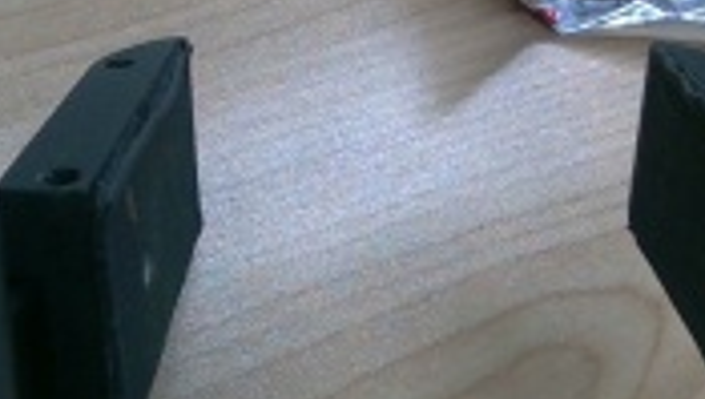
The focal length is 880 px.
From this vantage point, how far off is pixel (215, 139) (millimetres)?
About 118 millimetres from the camera.
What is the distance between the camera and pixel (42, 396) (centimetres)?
Close to 7.6 centimetres.
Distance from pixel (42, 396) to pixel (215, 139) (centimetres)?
It comes to 5.0 centimetres.
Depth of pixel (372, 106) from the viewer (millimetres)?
126 millimetres from the camera.
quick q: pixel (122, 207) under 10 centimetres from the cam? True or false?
true
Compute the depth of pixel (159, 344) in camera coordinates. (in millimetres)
About 87 millimetres from the camera.
